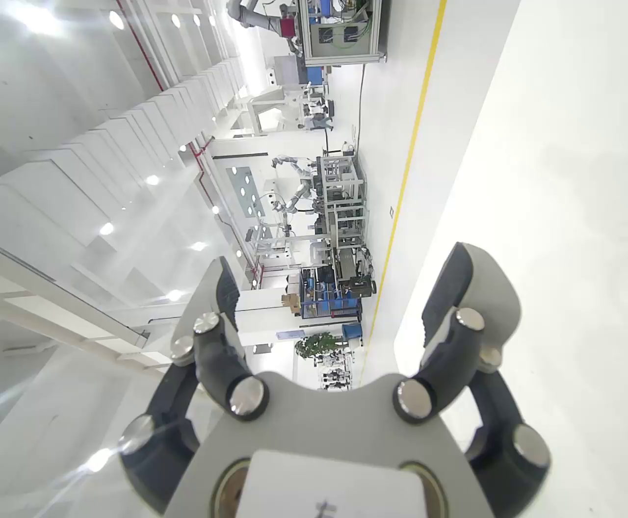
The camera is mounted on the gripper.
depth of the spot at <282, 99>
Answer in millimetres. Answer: 4478 mm
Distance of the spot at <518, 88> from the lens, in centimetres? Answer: 23.1 cm
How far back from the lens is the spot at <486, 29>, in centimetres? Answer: 112.6 cm
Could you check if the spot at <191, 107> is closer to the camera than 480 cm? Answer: Yep
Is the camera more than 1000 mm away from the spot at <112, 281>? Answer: Yep
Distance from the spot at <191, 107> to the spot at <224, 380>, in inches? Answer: 176.3 in
